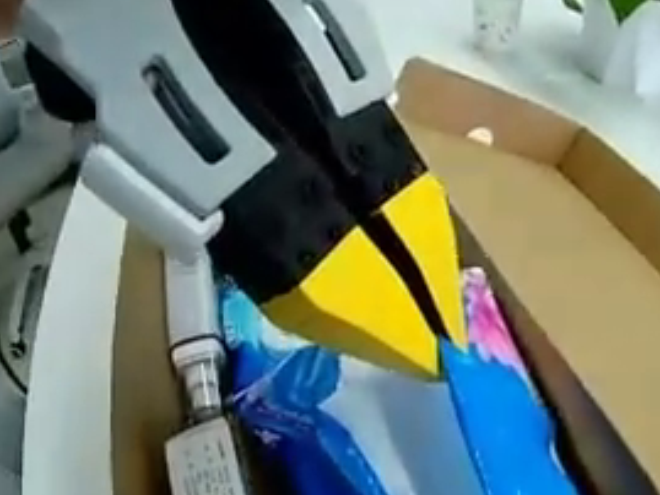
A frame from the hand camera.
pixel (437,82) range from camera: 31.1 cm
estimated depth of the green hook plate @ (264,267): No green hook plate in view
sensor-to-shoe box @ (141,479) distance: 16.7 cm
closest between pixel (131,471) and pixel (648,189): Pixel (131,471)
